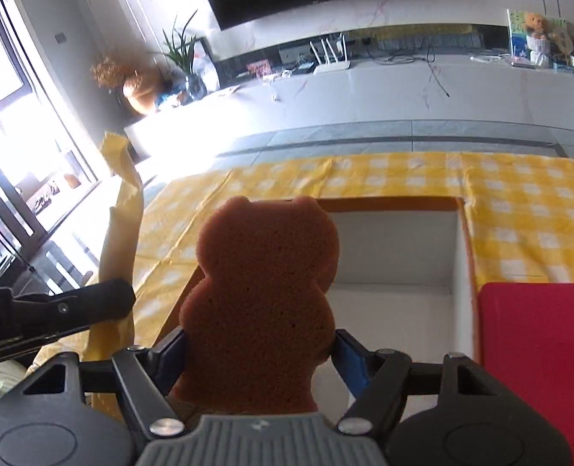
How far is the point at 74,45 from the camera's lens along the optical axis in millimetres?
1730

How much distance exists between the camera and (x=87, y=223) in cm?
196.3

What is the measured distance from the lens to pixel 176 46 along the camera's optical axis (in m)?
1.755

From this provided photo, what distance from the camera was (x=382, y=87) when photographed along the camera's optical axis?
4.714ft

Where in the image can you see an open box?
[396,261]

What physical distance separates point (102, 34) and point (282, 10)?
1464mm

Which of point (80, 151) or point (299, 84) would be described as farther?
point (80, 151)

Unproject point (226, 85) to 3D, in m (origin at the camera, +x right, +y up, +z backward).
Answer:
(-0.373, 0.963, -1.900)

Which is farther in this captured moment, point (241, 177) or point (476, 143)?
point (476, 143)

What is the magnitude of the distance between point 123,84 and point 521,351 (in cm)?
250.0

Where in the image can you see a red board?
[545, 355]

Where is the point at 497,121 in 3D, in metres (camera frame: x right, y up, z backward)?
(1.070, 0.579, -1.296)

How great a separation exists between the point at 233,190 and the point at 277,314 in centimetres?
47.3

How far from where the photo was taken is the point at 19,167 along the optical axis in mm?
2216

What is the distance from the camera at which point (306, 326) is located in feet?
0.380

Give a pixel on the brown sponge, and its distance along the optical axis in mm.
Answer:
(259,300), 122 mm

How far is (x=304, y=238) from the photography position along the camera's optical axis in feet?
0.448

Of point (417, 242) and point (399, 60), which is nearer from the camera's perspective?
point (417, 242)

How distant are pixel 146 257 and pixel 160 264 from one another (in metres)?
0.050

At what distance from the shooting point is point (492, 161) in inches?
16.95
